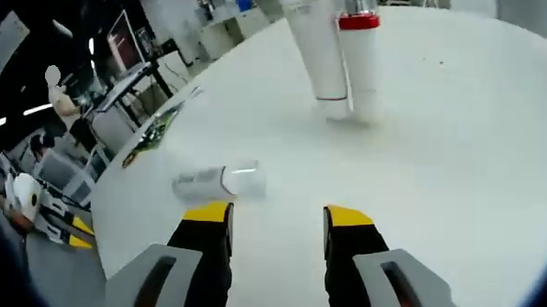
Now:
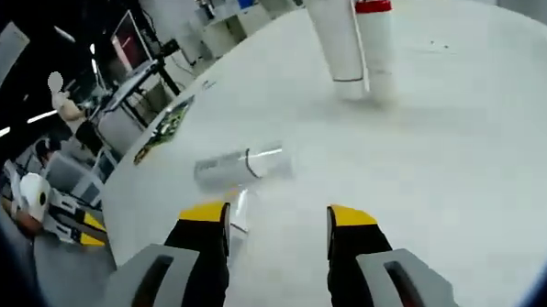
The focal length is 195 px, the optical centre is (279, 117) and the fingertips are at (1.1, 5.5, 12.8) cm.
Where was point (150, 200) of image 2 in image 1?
[135, 207]
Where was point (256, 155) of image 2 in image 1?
[232, 172]
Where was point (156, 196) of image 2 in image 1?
[140, 204]
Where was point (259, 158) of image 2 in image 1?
[234, 176]
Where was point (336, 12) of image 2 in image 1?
[319, 26]
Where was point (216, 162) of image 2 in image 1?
[193, 177]
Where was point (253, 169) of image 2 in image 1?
[227, 187]
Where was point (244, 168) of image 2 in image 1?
[219, 185]
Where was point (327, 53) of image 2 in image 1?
[309, 69]
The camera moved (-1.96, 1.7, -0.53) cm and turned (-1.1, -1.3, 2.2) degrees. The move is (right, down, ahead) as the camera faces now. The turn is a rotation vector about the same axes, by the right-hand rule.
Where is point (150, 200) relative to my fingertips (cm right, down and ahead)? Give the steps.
Match in image 1: (135, 207)
Lens distortion: too large to triangulate
Depth ≈ 24.6 cm
Right of the camera ≈ -20.9 cm
Down from the camera ≈ 13.6 cm
Offset = (right, down, depth) - fingertips = (-20.9, 13.6, 24.6) - (1.1, 5.5, 12.8) = (-22.0, 8.1, 11.8) cm
Between the fingers? no
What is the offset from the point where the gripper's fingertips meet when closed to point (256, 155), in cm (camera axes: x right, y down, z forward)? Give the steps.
Match in image 1: (232, 172)
Lens distortion: too large to triangulate
Depth ≈ 20.1 cm
Right of the camera = (x - centre x) · depth / focal length = (256 - 279) · 20.1 / 195 = -2.4 cm
Down from the camera = (y - centre y) · depth / focal length = (155 - 117) · 20.1 / 195 = 3.9 cm
Offset = (right, down, depth) - fingertips = (-2.4, 3.9, 20.1) - (1.1, 5.5, 12.8) = (-3.5, -1.6, 7.3) cm
Between the fingers? no
